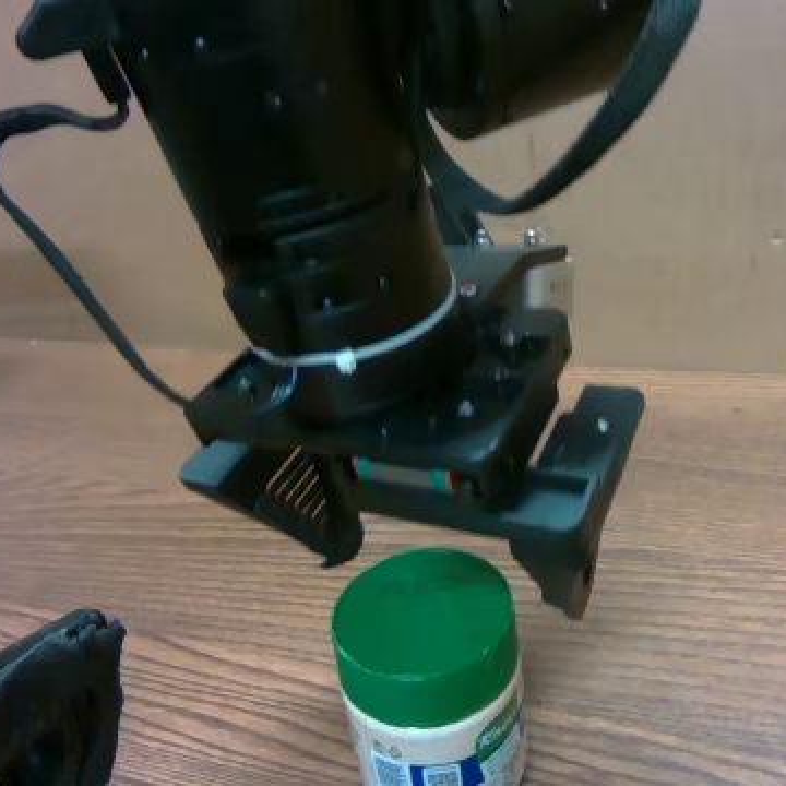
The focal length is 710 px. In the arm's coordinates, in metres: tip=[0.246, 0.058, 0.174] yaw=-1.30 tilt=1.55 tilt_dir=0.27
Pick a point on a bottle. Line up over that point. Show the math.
Bottle: pixel (422, 612)
Where the gripper would land: below the image
Error right in the image ~ -0.033 m
Error up in the image ~ 0.121 m
Image right, in the arm's axes = (cos(yaw), sin(yaw)) = (cos(-1.30), sin(-1.30)) = (0.267, -0.964)
Image up, in the arm's axes = (-sin(yaw), cos(yaw)) = (0.964, 0.267)
Move = error right * image right + error up * image up = -0.033 * (0.267, -0.964) + 0.121 * (0.964, 0.267) = (0.108, 0.064) m
New position = tip + move = (0.246, 0.058) + (0.108, 0.064) = (0.354, 0.122) m
Length of the move = sqrt(0.108**2 + 0.064**2) = 0.126 m
Lined up already (within 0.02 m)? 0.126 >= 0.02, so no
